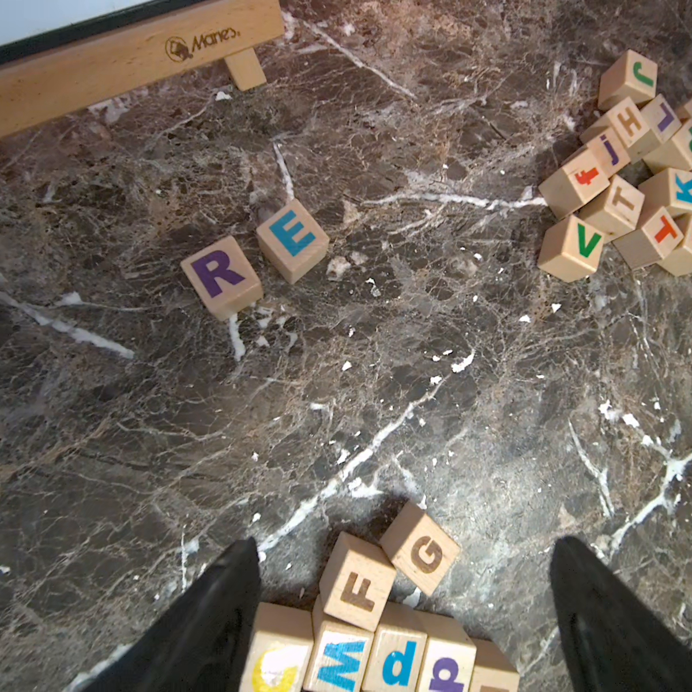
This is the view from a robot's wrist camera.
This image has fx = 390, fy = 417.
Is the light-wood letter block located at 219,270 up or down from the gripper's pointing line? Shift up.
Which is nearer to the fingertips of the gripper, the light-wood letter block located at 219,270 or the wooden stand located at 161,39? It's the light-wood letter block.
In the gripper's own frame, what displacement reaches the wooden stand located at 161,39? The gripper should go 11.1 cm to the left, 12.2 cm up and 15.7 cm forward.
